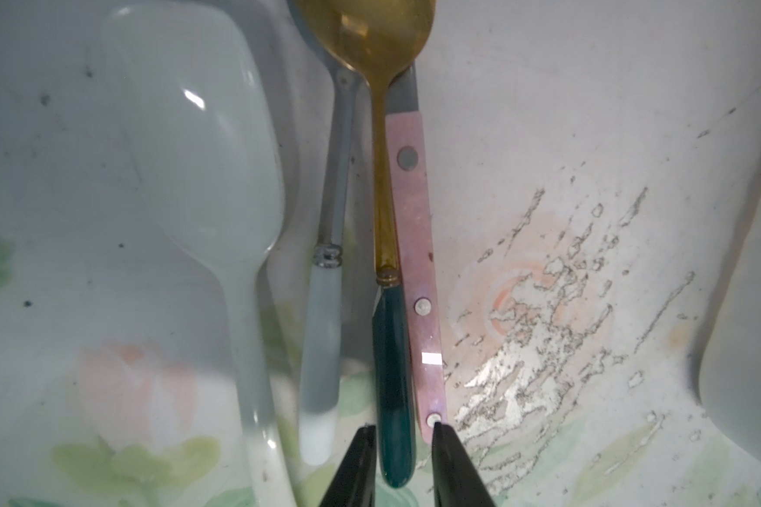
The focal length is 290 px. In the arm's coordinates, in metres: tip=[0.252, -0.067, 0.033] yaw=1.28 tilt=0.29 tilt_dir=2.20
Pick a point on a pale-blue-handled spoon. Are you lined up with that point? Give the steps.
Pale-blue-handled spoon: at (321, 346)
Where the gripper would land: (400, 402)
Offset right in the image: about -0.026 m
Offset up in the image: about 0.023 m
Image right, in the arm's axes = (cos(yaw), sin(yaw)) = (cos(1.28), sin(1.28)) = (0.287, 0.958)
Image up, in the arm's axes = (-sin(yaw), cos(yaw)) = (-0.958, 0.287)
Move = offset right * image right + offset up * image up = -0.026 * (0.287, 0.958) + 0.023 * (-0.958, 0.287) = (-0.029, -0.018) m
Target = tip + move = (0.252, -0.067) + (-0.029, -0.018) = (0.223, -0.085) m
Distance to move = sqrt((-0.029)^2 + (-0.018)^2) = 0.034 m
Lined up (within 0.02 m)? 0.034 >= 0.02, so no
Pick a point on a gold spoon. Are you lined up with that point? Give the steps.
Gold spoon: at (393, 392)
Where the gripper would land: (400, 402)
Offset right in the image: about -0.002 m
Offset up in the image: about 0.005 m
Image right, in the arm's axes = (cos(yaw), sin(yaw)) = (cos(1.28), sin(1.28)) = (0.287, 0.958)
Image up, in the arm's axes = (-sin(yaw), cos(yaw)) = (-0.958, 0.287)
Move = offset right * image right + offset up * image up = -0.002 * (0.287, 0.958) + 0.005 * (-0.958, 0.287) = (-0.005, 0.000) m
Target = tip + move = (0.252, -0.067) + (-0.005, 0.000) = (0.247, -0.067) m
Distance to move = sqrt((-0.005)^2 + 0.000^2) = 0.005 m
Lined up (within 0.02 m)? 0.005 < 0.02, so yes
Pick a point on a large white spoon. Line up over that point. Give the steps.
Large white spoon: at (199, 166)
Where the gripper would land: (400, 402)
Offset right in the image: about -0.053 m
Offset up in the image: about 0.077 m
Image right, in the arm's axes = (cos(yaw), sin(yaw)) = (cos(1.28), sin(1.28)) = (0.287, 0.958)
Image up, in the arm's axes = (-sin(yaw), cos(yaw)) = (-0.958, 0.287)
Move = offset right * image right + offset up * image up = -0.053 * (0.287, 0.958) + 0.077 * (-0.958, 0.287) = (-0.089, -0.029) m
Target = tip + move = (0.252, -0.067) + (-0.089, -0.029) = (0.163, -0.096) m
Distance to move = sqrt((-0.089)^2 + (-0.029)^2) = 0.094 m
Already lined up (within 0.02 m)? 0.094 >= 0.02, so no
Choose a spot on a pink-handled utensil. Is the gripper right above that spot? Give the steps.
Pink-handled utensil: at (416, 256)
Where the gripper would land: (400, 402)
Offset right in the image: about 0.007 m
Offset up in the image: about 0.050 m
Image right, in the arm's axes = (cos(yaw), sin(yaw)) = (cos(1.28), sin(1.28)) = (0.287, 0.958)
Image up, in the arm's axes = (-sin(yaw), cos(yaw)) = (-0.958, 0.287)
Move = offset right * image right + offset up * image up = 0.007 * (0.287, 0.958) + 0.050 * (-0.958, 0.287) = (-0.046, 0.021) m
Target = tip + move = (0.252, -0.067) + (-0.046, 0.021) = (0.206, -0.046) m
Distance to move = sqrt((-0.046)^2 + 0.021^2) = 0.051 m
Lined up (within 0.02 m)? 0.051 >= 0.02, so no
